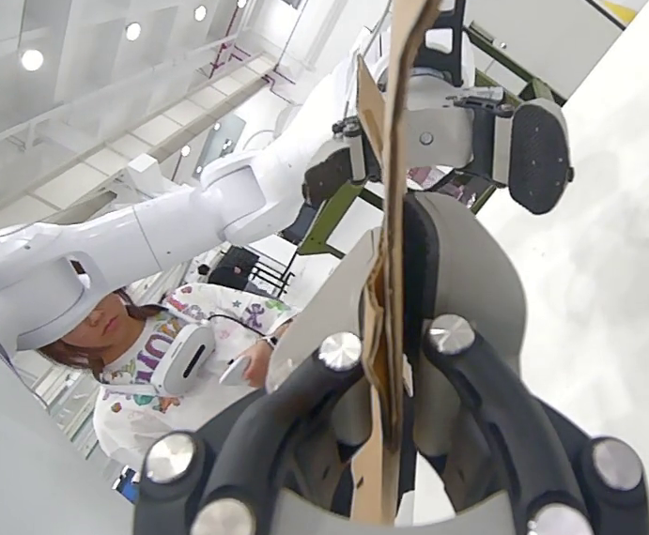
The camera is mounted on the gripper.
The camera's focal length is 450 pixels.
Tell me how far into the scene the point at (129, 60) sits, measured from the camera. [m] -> 5.48
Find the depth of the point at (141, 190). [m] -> 5.45
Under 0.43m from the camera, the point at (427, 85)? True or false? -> true
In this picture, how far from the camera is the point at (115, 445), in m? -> 0.99
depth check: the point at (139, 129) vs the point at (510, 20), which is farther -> point at (139, 129)
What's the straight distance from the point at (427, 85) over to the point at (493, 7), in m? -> 1.31
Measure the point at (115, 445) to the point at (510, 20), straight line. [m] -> 1.53
